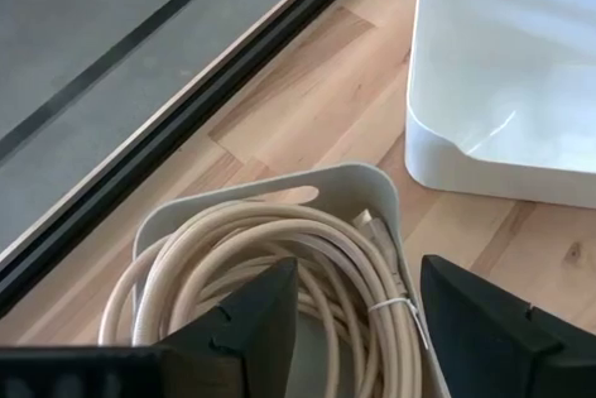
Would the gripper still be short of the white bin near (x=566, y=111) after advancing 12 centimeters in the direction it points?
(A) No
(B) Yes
B
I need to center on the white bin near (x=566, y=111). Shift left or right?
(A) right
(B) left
A
